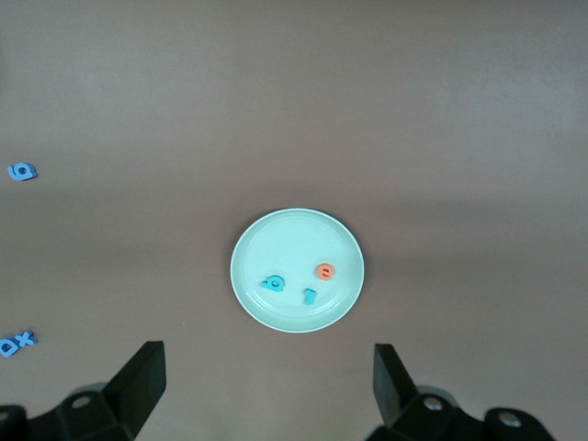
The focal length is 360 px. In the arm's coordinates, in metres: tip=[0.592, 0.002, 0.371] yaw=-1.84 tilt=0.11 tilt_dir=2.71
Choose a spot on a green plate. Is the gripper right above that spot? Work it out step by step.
Green plate: pixel (276, 244)
Spot straight below the gripper: (290, 209)
Offset right in the image ≈ -0.023 m
Offset up in the image ≈ -0.057 m
Image right, in the arm's axes = (cos(yaw), sin(yaw)) = (cos(-1.84), sin(-1.84)) = (-0.266, -0.964)
Image up, in the arm's axes = (-sin(yaw), cos(yaw)) = (0.964, -0.266)
Move = offset right · image right + offset up · image up = -0.023 · (-0.266, -0.964) + (-0.057) · (0.964, -0.266) = (-0.049, 0.037) m
Target = tip + move = (0.592, 0.002) + (-0.049, 0.037) = (0.543, 0.039) m
Length of the move = √((-0.049)² + 0.037²) = 0.061 m
Lined up (within 0.02 m)? 0.061 ≥ 0.02, so no
